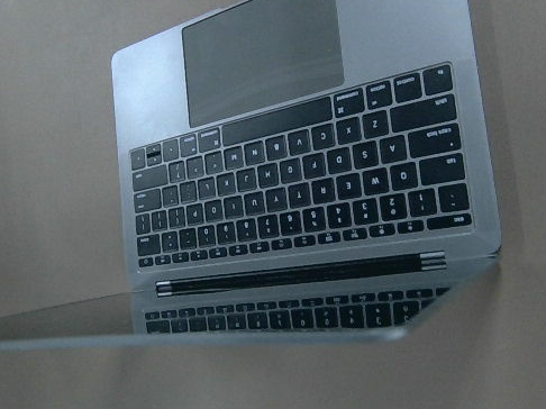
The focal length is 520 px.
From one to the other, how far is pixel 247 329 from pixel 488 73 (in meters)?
0.245

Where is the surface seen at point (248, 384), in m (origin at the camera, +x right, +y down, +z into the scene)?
(-0.018, 0.137, 0.391)

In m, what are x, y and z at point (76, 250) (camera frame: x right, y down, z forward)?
(-0.186, 0.043, 0.499)

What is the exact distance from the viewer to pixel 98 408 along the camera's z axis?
47.2 cm

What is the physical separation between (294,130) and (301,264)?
3.75 inches

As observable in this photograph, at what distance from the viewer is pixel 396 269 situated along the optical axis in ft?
1.079

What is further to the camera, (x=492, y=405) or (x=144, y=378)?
(x=144, y=378)

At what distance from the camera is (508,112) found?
308 mm

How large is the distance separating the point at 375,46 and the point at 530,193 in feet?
0.446

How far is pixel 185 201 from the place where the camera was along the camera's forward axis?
1.376 ft

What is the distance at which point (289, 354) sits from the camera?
0.374 m

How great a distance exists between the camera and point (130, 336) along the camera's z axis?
162 mm

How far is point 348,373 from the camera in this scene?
0.350m

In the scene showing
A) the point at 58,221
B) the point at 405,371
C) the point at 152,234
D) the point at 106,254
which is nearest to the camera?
the point at 405,371

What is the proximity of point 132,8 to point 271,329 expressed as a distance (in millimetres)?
414

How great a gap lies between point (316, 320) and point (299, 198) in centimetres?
21.5

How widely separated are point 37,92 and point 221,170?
25.9cm

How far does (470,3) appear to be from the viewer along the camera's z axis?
32.3cm

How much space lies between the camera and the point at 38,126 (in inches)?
21.15

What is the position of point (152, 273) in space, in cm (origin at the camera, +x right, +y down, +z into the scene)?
(-10.1, 5.8, 43.6)

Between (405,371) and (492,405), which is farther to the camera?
(405,371)

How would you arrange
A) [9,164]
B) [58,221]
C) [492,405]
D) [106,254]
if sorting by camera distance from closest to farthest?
[492,405]
[106,254]
[58,221]
[9,164]

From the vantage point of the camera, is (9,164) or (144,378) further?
(9,164)
